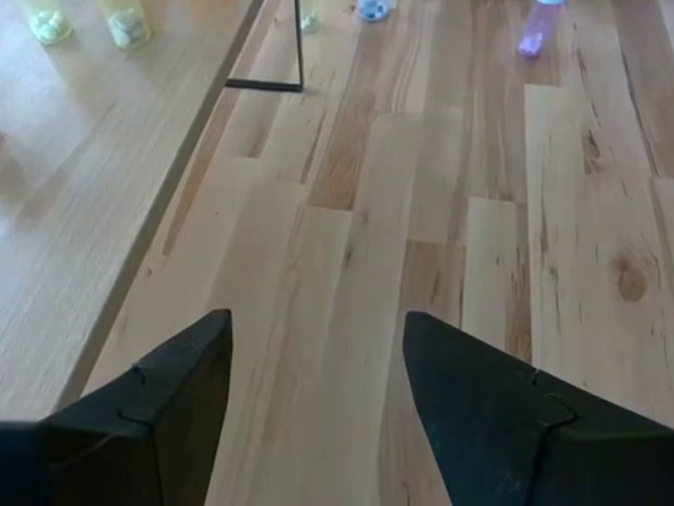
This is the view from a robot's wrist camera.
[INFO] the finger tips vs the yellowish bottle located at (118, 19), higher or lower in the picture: lower
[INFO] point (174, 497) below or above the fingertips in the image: below
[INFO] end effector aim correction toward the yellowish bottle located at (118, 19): 10.5 centimetres to the left / 9.2 centimetres up
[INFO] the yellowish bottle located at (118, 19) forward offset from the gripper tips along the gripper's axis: 19.3 centimetres
